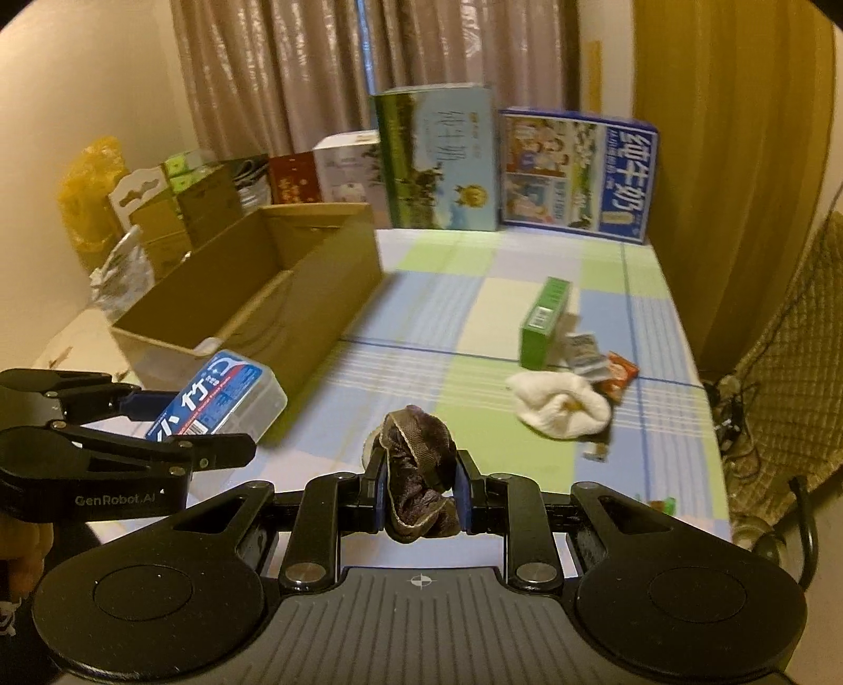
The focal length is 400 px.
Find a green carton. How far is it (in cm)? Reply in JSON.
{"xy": [542, 317], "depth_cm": 41.9}
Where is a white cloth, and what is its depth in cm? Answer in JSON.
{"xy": [557, 403], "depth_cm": 34.8}
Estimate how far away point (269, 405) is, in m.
0.21
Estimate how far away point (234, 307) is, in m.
0.58
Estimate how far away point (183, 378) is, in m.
0.35
